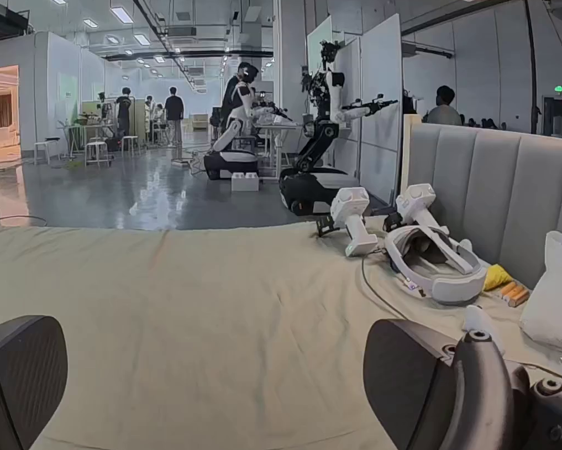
1. So is the spot at (416, 343) further from the camera than 0.05 m, would you say?
yes
2. I want to know how far the spot at (136, 101) is from the spot at (169, 129). (in m) Digits only.
0.96
3. Estimate how far the spot at (82, 77) lies from the spot at (109, 50) in the physical scene. (in m) Digits only.
0.97
4. Along the viewing direction, how far away is the spot at (82, 77)? (in m) Digits only.
5.57
5. I'd like the distance from the camera to the spot at (109, 50). (in m) Digits only.
5.82
6. Could you check if the spot at (130, 55) is closer to the camera than 4 m?
no
7. What's the camera's distance to the spot at (136, 101)? (in m) Digits only.
5.75
8. i need the depth for the spot at (57, 33)
(in m) Digits only.
5.06
